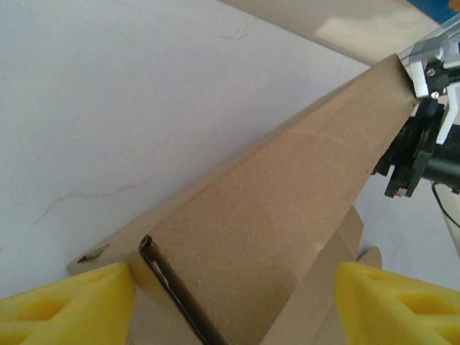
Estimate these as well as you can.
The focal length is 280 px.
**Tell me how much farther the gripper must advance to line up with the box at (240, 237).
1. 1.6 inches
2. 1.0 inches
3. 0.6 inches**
3.

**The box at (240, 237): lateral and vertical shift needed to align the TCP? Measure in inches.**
right: 0.1 inches, then up: 0.2 inches

